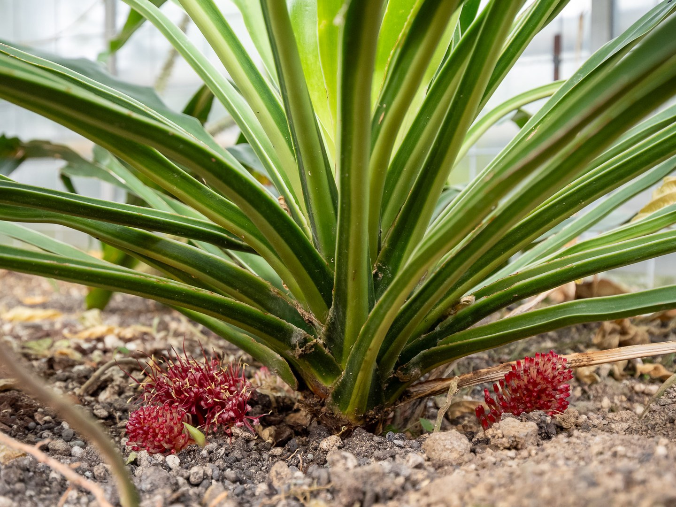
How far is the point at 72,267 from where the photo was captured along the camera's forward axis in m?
0.42

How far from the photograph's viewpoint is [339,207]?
0.41 meters

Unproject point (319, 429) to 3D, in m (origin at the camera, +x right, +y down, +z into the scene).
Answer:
(-0.02, 0.19, 0.53)

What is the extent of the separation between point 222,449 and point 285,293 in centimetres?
18

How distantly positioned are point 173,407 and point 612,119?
503 millimetres

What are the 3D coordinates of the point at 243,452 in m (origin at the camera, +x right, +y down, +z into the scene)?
(-0.10, 0.21, 0.50)

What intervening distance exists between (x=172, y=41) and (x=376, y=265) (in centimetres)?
43

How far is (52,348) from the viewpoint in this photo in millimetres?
964

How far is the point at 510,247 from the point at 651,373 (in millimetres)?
455

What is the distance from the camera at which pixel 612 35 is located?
156 centimetres

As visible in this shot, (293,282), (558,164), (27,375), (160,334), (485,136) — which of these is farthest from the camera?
(485,136)

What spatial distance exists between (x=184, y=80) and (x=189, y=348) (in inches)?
104

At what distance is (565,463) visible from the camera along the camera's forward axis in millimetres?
350

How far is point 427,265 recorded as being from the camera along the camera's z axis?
35 cm

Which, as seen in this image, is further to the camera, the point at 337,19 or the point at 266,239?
the point at 266,239

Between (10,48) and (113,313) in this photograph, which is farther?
(113,313)

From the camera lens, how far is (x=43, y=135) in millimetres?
3555

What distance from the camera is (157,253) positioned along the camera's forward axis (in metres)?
0.50

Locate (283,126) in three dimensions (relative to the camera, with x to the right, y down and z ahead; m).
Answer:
(-0.06, -0.15, 0.58)

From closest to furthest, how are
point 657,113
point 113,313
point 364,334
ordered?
point 364,334
point 657,113
point 113,313

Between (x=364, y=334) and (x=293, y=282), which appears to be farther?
(x=293, y=282)

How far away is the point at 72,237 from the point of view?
131 inches

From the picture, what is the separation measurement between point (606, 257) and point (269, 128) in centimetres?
39
